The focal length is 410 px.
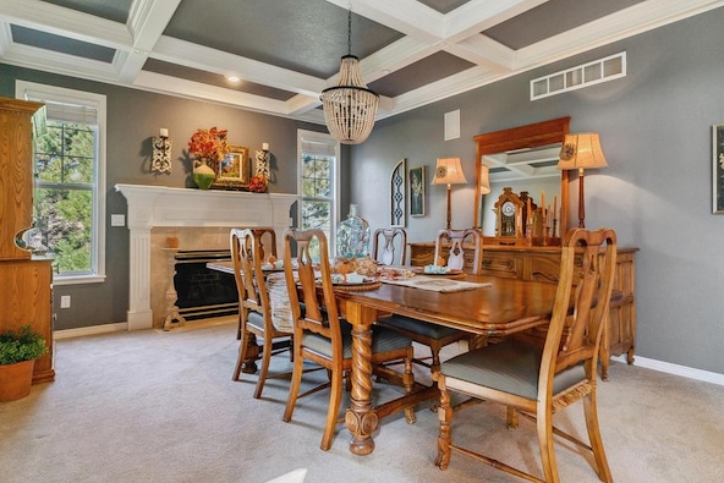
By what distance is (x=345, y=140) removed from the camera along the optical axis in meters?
3.08

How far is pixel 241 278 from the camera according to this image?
2.90 meters

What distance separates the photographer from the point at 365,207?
5.93 metres

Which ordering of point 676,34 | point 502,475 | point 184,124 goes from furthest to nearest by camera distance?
point 184,124
point 676,34
point 502,475

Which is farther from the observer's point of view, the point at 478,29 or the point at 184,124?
the point at 184,124

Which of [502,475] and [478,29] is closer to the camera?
[502,475]

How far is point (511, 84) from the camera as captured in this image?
13.2 feet

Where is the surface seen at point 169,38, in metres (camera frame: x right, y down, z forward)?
(-1.70, -1.79, 3.66)

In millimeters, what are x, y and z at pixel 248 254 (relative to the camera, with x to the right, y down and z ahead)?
(-721, 87, 2616)

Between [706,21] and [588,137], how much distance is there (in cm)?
101

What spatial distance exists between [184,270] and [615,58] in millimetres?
4735

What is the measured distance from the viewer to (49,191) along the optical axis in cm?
415

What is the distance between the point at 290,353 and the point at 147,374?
1.04 m

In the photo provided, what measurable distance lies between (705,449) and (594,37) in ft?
9.99

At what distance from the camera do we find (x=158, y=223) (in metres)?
4.56

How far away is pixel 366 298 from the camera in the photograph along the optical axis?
5.77 feet

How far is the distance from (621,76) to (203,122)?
4339mm

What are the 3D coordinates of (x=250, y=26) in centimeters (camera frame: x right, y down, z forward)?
(-94, -181, 346)

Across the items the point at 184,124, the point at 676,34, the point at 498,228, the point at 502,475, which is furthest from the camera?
the point at 184,124

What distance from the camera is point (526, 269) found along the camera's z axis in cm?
331

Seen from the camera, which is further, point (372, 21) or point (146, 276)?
point (146, 276)

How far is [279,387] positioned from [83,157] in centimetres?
338

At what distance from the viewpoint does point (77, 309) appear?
4202 mm
